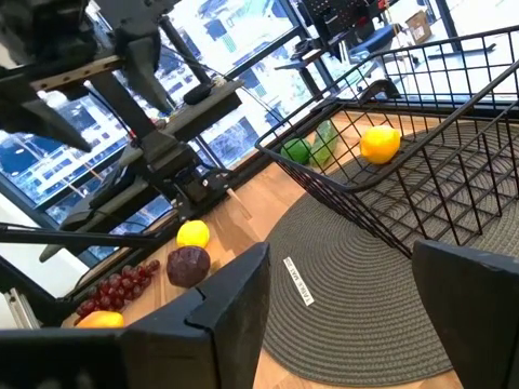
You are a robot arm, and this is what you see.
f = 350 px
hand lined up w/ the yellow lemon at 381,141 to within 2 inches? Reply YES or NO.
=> NO
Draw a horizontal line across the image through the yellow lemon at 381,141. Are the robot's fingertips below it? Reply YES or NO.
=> YES
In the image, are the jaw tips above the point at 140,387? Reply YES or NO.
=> YES
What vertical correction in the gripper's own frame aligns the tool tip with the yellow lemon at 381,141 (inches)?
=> 1.8 inches down
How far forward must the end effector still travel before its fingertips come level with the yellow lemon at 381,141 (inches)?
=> 15.1 inches
